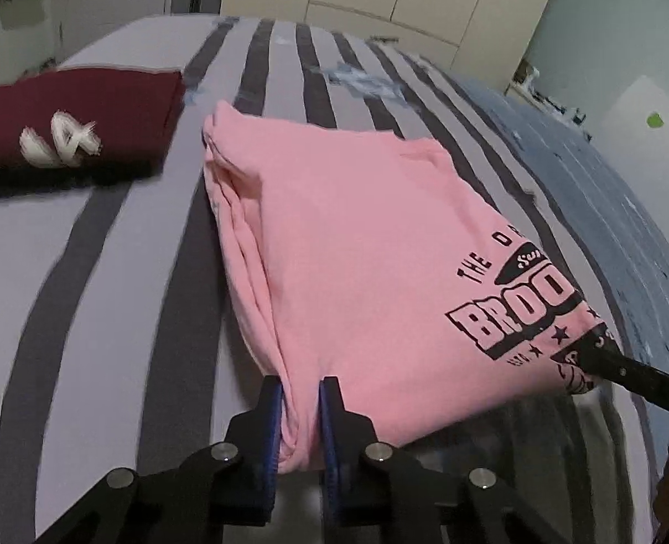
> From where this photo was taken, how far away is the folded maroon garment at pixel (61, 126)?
210 mm
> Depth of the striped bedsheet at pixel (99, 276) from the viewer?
203 mm
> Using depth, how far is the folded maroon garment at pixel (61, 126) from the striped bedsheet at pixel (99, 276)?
160 mm
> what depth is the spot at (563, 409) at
240 mm
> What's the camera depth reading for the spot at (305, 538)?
140 mm
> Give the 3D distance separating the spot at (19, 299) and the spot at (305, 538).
258 mm
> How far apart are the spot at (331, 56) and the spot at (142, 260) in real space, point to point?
673 mm
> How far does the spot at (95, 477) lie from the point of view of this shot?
126 mm
